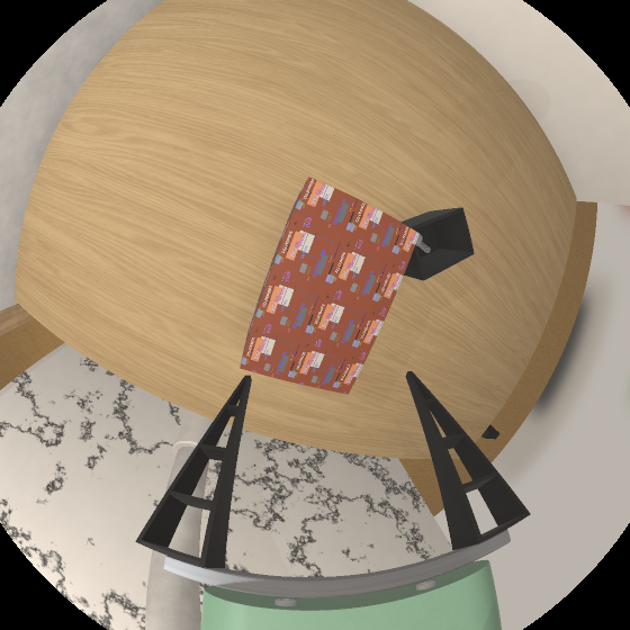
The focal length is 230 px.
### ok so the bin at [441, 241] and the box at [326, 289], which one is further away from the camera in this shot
bin

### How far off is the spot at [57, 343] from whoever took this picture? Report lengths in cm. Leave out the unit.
100.9

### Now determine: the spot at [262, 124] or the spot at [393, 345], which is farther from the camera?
spot at [393, 345]

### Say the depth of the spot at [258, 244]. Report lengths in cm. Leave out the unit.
29.0

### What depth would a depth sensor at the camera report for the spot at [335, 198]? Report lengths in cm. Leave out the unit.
19.8

